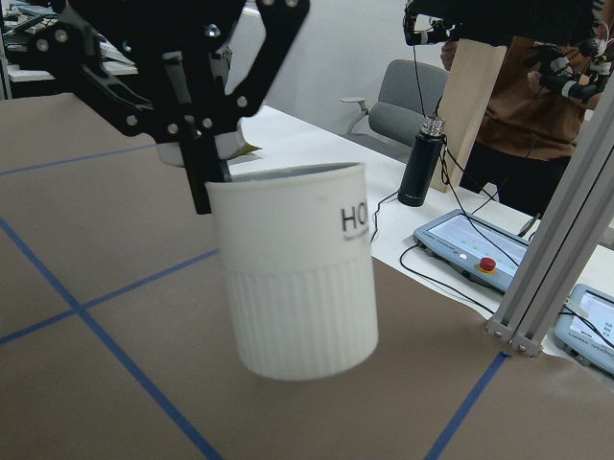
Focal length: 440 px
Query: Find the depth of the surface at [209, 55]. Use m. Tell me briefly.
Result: It's about 0.218 meters away.
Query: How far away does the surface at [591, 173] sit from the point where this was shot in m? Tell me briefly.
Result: 0.462 meters from the camera.
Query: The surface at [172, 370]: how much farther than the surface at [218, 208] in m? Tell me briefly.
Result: That's about 0.243 meters.
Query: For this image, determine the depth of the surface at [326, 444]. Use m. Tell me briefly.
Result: It's about 0.428 meters away.
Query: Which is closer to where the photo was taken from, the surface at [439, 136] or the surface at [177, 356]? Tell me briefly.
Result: The surface at [177, 356] sits closer.
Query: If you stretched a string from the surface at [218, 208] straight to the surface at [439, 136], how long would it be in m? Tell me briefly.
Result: Close to 0.946 meters.
